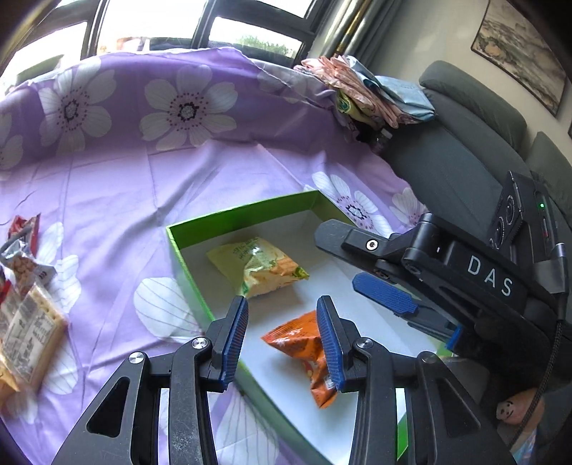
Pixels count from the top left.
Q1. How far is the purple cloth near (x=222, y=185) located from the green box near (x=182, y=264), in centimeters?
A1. around 21.6 cm

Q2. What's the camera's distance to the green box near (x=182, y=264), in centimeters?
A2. around 15.2 cm

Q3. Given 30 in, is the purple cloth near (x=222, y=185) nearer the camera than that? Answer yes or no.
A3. yes

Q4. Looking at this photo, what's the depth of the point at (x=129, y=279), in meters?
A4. around 0.191 m

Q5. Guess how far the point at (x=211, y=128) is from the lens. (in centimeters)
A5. around 43.6 cm

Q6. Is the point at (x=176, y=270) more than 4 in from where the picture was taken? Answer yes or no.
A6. yes

